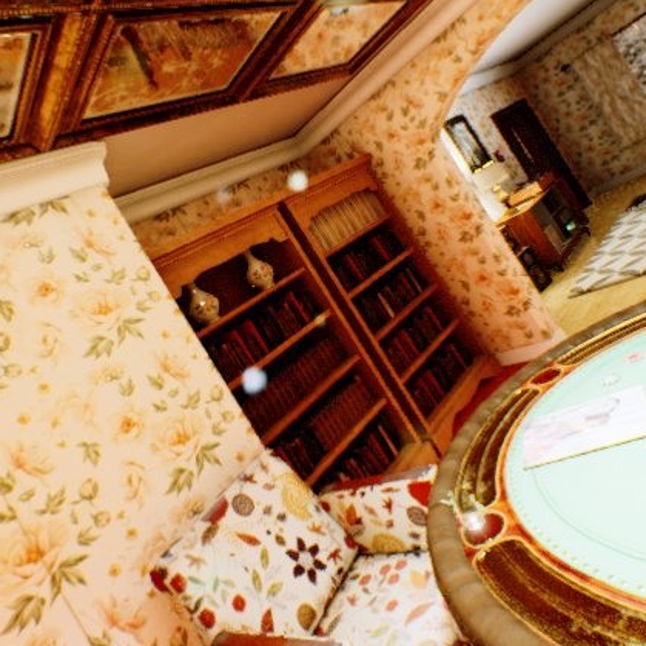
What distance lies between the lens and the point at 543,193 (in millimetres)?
7323

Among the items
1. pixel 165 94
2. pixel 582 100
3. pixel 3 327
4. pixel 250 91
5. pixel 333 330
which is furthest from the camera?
pixel 582 100

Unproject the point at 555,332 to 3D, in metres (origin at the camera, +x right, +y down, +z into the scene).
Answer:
(2.15, 0.05, 4.88)

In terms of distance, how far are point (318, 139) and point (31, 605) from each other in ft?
14.8

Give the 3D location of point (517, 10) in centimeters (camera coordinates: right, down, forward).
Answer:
(149, -242, 369)

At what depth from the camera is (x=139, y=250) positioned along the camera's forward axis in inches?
109

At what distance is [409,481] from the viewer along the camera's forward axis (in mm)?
2285

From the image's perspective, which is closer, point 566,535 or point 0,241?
point 566,535

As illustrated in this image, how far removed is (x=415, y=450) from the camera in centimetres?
412

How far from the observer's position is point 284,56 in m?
3.02

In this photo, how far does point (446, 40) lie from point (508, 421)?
3496 mm

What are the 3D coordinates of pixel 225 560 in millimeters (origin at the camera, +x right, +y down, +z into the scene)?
(-433, 1012, 2241)

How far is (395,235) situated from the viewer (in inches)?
197

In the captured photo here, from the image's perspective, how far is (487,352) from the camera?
525cm

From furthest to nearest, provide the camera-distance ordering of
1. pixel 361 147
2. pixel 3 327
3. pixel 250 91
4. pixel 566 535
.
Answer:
pixel 361 147 → pixel 250 91 → pixel 3 327 → pixel 566 535

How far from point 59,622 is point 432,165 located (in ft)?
13.9

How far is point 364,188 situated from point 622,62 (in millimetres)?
7330

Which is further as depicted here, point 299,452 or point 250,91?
point 299,452

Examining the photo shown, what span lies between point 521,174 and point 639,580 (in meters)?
8.69

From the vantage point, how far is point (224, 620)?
82.7 inches

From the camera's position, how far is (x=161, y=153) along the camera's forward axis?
11.3 ft

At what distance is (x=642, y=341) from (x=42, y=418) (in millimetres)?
2441
